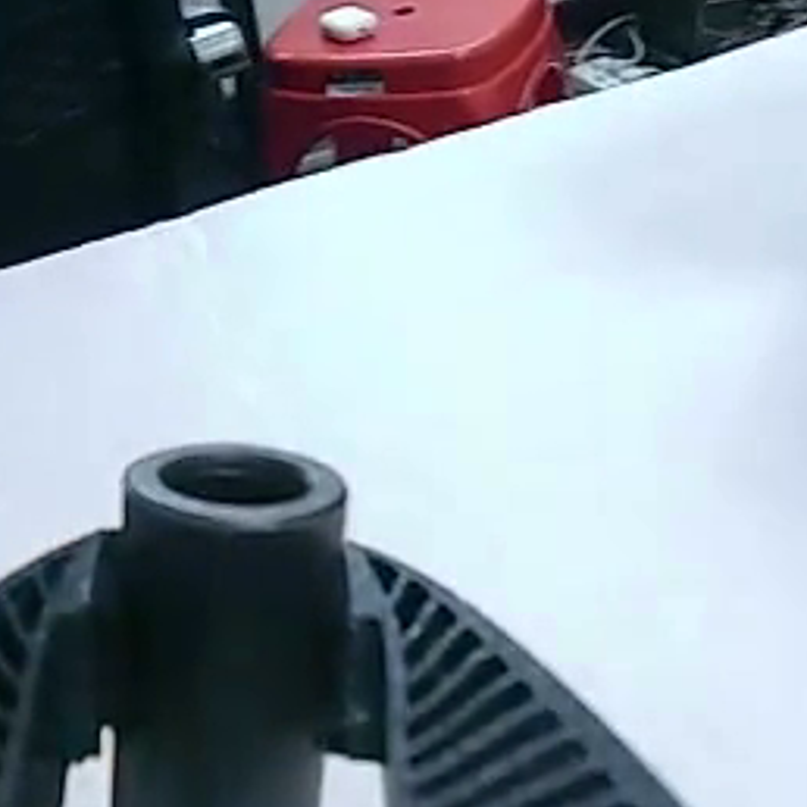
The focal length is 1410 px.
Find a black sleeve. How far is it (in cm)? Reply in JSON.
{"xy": [229, 552], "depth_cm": 11.7}
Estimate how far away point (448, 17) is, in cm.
120.2
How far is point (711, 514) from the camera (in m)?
0.282
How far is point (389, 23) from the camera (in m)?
1.216
